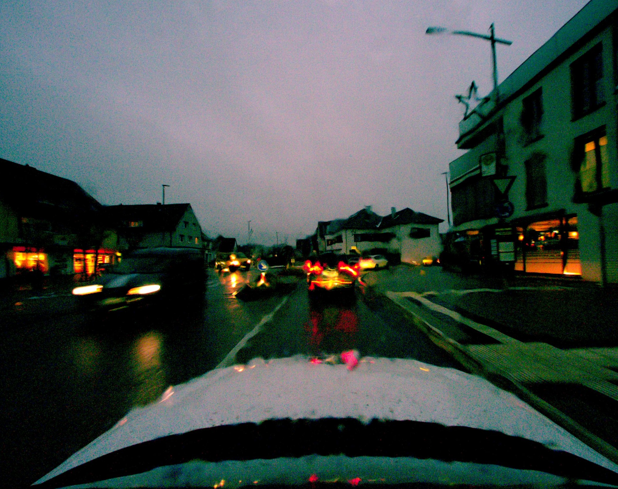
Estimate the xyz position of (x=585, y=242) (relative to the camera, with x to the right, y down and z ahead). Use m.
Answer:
(11.00, -0.10, 10.08)

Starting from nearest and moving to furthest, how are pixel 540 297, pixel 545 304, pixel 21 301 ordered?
pixel 545 304 → pixel 540 297 → pixel 21 301

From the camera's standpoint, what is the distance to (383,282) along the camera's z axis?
534 inches

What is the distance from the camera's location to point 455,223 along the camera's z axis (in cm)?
1867

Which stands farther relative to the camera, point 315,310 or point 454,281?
point 454,281

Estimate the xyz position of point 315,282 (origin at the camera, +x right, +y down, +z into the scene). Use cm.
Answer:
(23, 132, 957)

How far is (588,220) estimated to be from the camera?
9968 millimetres

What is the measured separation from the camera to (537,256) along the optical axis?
12460 mm

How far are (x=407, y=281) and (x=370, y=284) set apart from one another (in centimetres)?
186

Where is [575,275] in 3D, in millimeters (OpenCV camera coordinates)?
(11121, 1266, 10553)

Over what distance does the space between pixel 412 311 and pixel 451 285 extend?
17.6 feet

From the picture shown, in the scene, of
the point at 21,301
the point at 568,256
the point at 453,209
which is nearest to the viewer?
the point at 21,301

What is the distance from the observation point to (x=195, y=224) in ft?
192

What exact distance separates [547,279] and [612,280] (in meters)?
2.47

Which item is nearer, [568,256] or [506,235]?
[568,256]

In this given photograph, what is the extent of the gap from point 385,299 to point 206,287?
6.61m

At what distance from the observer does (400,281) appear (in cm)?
1355

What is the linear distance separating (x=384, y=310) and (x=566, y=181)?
34.7 feet

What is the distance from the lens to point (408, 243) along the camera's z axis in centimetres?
4780

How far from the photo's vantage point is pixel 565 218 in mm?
11946

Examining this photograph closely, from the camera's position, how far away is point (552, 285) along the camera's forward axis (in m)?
8.86

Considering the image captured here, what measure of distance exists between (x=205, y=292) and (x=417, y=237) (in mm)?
44401

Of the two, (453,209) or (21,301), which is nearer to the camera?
(21,301)
